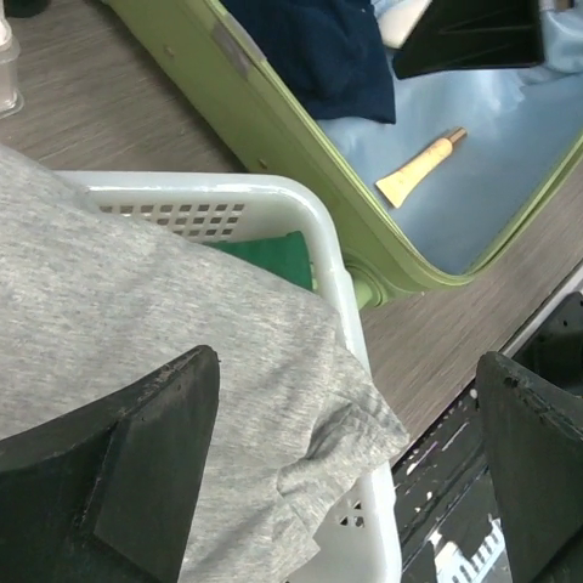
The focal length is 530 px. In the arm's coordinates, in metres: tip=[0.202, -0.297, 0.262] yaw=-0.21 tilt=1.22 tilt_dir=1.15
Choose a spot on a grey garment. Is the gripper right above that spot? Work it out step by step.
Grey garment: at (23, 298)
Spot straight below the gripper: (168, 412)
Gap right in the picture: about -0.087 m
Gap up in the picture: about 0.033 m
Picture right, in the arm's axes = (cos(yaw), sin(yaw)) = (cos(-0.21), sin(-0.21)) = (0.978, -0.208)
Picture up, in the arm's axes = (-sin(yaw), cos(yaw)) = (0.208, 0.978)
Move = gap right * picture right + gap up * picture up = -0.087 * (0.978, -0.208) + 0.033 * (0.208, 0.978) = (-0.078, 0.050) m
Target = tip + move = (0.202, -0.297) + (-0.078, 0.050) = (0.124, -0.247) m
Distance to move = sqrt((-0.078)^2 + 0.050^2) = 0.093 m
Lined up (within 0.02 m)? 0.093 >= 0.02, so no
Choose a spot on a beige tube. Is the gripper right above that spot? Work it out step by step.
Beige tube: at (402, 181)
Spot straight below the gripper: (168, 412)
Gap right in the picture: about 0.181 m
Gap up in the picture: about 0.211 m
Picture right, in the arm's axes = (cos(yaw), sin(yaw)) = (cos(-0.21), sin(-0.21)) = (0.978, -0.208)
Picture up, in the arm's axes = (-sin(yaw), cos(yaw)) = (0.208, 0.978)
Move = gap right * picture right + gap up * picture up = 0.181 * (0.978, -0.208) + 0.211 * (0.208, 0.978) = (0.221, 0.169) m
Target = tip + move = (0.202, -0.297) + (0.221, 0.169) = (0.423, -0.128) m
Distance to move = sqrt(0.221^2 + 0.169^2) = 0.278 m
Lined up (within 0.02 m)? 0.278 >= 0.02, so no
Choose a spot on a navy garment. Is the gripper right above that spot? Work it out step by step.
Navy garment: at (317, 35)
Spot straight below the gripper: (168, 412)
Gap right in the picture: about 0.068 m
Gap up in the picture: about 0.282 m
Picture right, in the arm's axes = (cos(yaw), sin(yaw)) = (cos(-0.21), sin(-0.21)) = (0.978, -0.208)
Picture up, in the arm's axes = (-sin(yaw), cos(yaw)) = (0.208, 0.978)
Move = gap right * picture right + gap up * picture up = 0.068 * (0.978, -0.208) + 0.282 * (0.208, 0.978) = (0.125, 0.262) m
Target = tip + move = (0.202, -0.297) + (0.125, 0.262) = (0.327, -0.035) m
Distance to move = sqrt(0.125^2 + 0.262^2) = 0.290 m
Lined up (within 0.02 m)? 0.290 >= 0.02, so no
